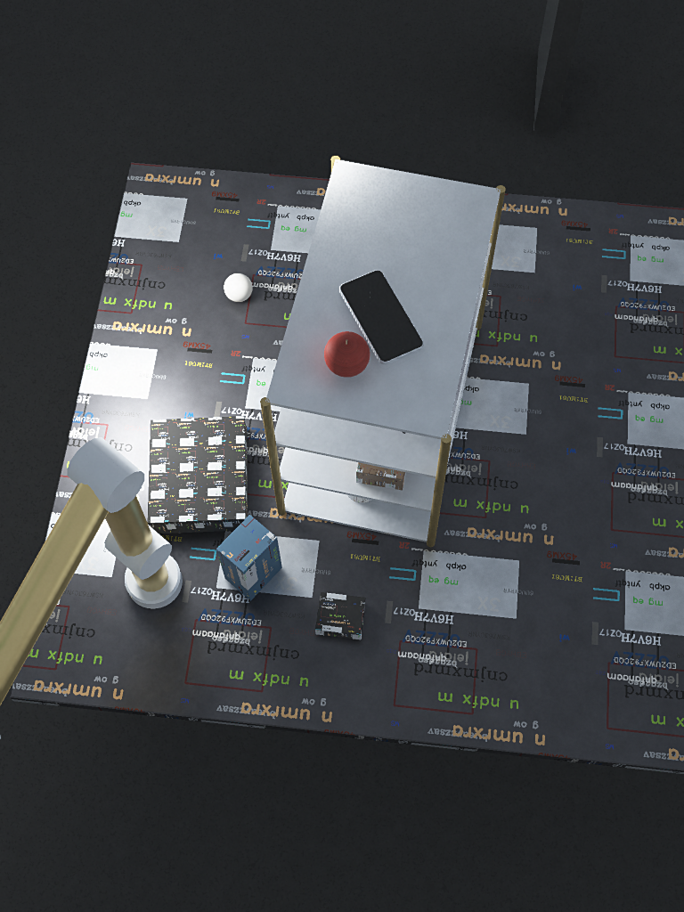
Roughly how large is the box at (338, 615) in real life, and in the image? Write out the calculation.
Physical size ≈ 8.0 cm
Opposite edges: (318, 613), (363, 618)
Apparent size = sqrt((363 - 318)^2 + (618 - 613)^2) = 45 px
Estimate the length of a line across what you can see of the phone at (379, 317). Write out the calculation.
Physical size ≈ 7.6 cm
Opposite edges: (361, 328), (402, 305)
Apparent size = sqrt((402 - 361)^2 + (328 - 305)^2) = 47 px
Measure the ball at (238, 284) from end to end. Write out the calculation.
Physical size ≈ 5.4 cm
Opposite edges: (238, 273), (238, 301)
Apparent size = 301 - 273 = 28 px
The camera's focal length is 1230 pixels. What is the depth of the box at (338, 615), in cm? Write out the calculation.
Distance = focal length * physical size / apparent size = 1230 * 8.0 / 45 = 218.7 cm
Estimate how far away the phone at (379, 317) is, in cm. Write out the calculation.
Distance = focal length * physical size / apparent size = 1230 * 7.6 / 47 = 198.9 cm
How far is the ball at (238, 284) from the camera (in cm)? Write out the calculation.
Distance = focal length * physical size / apparent size = 1230 * 5.4 / 28 = 237.2 cm
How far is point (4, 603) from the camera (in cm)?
301.4
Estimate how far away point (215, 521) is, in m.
2.216
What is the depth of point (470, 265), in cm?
197.2
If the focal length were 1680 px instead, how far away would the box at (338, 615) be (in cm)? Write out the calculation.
Distance = focal length * physical size / apparent size = 1680 * 8.0 / 45 = 298.7 cm
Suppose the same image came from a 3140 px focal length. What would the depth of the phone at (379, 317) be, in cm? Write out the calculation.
Distance = focal length * physical size / apparent size = 3140 * 7.6 / 47 = 507.7 cm
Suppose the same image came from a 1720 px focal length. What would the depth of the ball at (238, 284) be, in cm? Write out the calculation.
Distance = focal length * physical size / apparent size = 1720 * 5.4 / 28 = 331.7 cm
